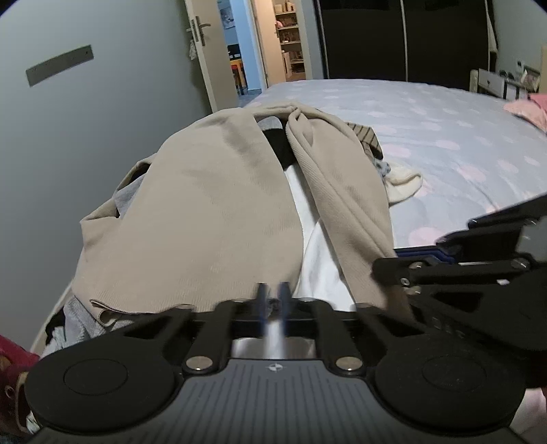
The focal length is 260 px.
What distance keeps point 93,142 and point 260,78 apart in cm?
263.1

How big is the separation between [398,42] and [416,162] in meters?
1.943

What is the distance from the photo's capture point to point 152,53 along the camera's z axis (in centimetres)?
107.6

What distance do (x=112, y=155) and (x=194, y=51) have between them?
0.990 meters

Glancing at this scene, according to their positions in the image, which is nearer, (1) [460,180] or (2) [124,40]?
(1) [460,180]

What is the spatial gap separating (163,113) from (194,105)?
1.059ft

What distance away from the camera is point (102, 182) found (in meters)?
0.974

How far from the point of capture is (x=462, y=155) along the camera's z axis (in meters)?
0.511

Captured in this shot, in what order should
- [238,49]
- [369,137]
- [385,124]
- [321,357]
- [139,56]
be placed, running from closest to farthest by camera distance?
[321,357], [369,137], [385,124], [139,56], [238,49]

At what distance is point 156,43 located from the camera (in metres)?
1.074

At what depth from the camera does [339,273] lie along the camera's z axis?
20.1 cm

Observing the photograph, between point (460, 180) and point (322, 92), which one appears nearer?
point (460, 180)

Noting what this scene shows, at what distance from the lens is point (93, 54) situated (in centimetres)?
72.4

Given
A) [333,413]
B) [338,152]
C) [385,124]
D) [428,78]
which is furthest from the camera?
[428,78]

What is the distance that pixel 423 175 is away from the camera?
457 mm

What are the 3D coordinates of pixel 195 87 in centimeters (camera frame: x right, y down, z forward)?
(-55.7, -99.3, 152.1)

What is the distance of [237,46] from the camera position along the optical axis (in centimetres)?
265.7

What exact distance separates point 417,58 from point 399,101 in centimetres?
139.6

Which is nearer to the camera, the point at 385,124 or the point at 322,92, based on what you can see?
the point at 385,124

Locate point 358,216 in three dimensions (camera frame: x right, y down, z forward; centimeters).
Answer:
(6.7, -1.2, 20.2)

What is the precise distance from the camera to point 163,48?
1.149 meters

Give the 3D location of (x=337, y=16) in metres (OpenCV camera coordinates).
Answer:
(0.521, -1.811, 1.555)
